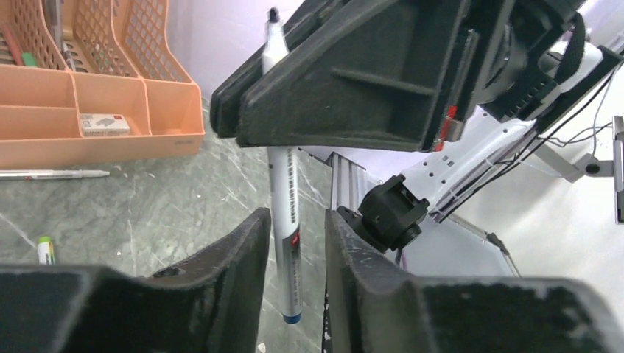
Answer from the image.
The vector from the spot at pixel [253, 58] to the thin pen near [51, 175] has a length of 37 cm.
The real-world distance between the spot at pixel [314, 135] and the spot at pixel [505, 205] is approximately 110 cm.
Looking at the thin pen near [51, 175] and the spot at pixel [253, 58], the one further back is the thin pen near [51, 175].
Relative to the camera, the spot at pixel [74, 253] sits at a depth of 31 cm.
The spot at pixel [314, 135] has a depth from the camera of 10 cm.
